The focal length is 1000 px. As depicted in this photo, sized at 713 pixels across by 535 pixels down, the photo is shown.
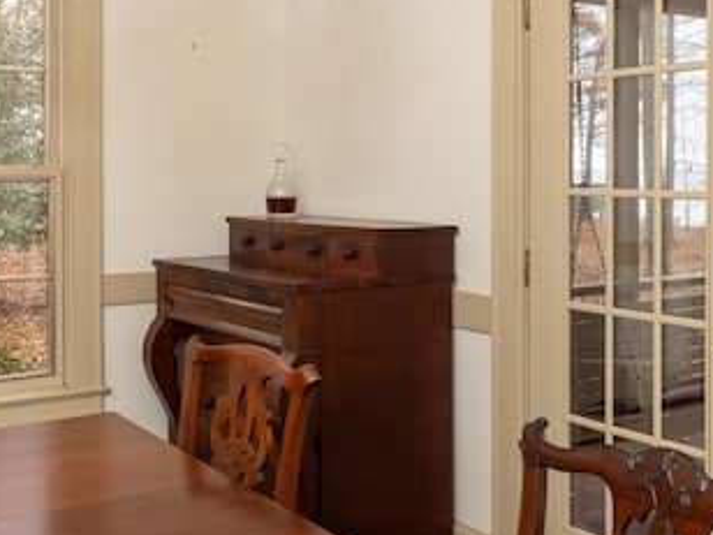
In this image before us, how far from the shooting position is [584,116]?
2789 millimetres

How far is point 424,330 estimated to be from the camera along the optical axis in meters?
3.19

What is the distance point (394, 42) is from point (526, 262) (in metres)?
0.99

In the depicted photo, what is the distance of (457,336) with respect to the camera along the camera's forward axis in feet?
10.7

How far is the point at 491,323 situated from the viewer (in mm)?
3088

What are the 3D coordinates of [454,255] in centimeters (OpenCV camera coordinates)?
(32, -4, 323)

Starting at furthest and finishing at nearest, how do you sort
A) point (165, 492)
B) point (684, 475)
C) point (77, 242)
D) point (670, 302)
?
point (77, 242), point (670, 302), point (165, 492), point (684, 475)

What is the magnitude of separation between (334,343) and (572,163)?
0.88 metres

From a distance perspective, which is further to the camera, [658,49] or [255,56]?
[255,56]

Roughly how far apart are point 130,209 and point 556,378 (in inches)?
70.2

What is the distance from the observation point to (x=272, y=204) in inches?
152

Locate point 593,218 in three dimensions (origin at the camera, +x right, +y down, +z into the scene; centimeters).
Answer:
(67, -14, 279)

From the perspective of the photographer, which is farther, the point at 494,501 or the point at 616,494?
the point at 494,501

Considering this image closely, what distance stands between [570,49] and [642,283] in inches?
27.7

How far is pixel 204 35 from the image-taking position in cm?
393

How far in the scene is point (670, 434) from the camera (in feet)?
8.53

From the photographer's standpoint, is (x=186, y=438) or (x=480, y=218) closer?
(x=186, y=438)

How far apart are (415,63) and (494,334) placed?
0.98m

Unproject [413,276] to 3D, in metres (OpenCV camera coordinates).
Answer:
(0.18, 0.03, 3.14)

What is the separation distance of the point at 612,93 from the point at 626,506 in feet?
5.22

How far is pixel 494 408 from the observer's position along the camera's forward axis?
310 centimetres

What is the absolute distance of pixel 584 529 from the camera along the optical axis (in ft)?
9.47

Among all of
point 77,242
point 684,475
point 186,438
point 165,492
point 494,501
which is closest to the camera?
point 684,475
